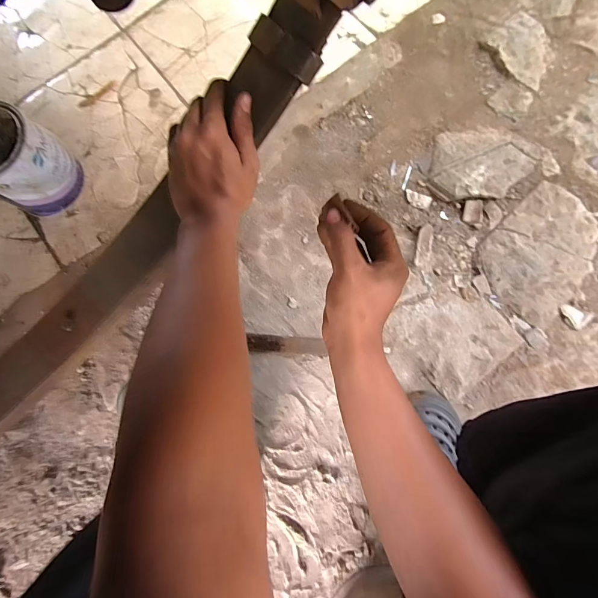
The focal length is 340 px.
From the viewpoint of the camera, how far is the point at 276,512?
0.580 m

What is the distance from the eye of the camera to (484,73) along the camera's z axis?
66.9cm

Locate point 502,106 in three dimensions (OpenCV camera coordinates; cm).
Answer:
(39.2, -37.5, 66.6)

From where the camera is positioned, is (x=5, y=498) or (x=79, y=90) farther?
(x=79, y=90)

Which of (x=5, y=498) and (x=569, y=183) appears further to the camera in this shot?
(x=569, y=183)

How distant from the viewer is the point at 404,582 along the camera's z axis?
285 millimetres

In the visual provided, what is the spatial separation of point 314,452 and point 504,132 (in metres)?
0.695

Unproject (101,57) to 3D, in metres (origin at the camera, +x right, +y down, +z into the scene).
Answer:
(-0.411, -0.502, 0.650)

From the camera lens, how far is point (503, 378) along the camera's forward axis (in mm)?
611

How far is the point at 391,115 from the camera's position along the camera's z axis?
26.36 inches

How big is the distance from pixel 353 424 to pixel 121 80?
77.6cm

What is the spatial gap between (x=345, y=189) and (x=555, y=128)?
411mm

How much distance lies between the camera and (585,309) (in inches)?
24.83

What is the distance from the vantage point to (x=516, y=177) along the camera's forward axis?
64.9 centimetres

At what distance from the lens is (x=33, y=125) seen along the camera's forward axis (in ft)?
1.654

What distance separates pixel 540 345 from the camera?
0.620 metres

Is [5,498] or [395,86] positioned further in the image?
[395,86]

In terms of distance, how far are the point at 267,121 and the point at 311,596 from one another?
69.4 centimetres

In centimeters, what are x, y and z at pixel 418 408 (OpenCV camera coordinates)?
(19.2, 17.8, 57.5)

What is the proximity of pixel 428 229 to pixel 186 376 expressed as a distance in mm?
581

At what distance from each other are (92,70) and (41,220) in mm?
331
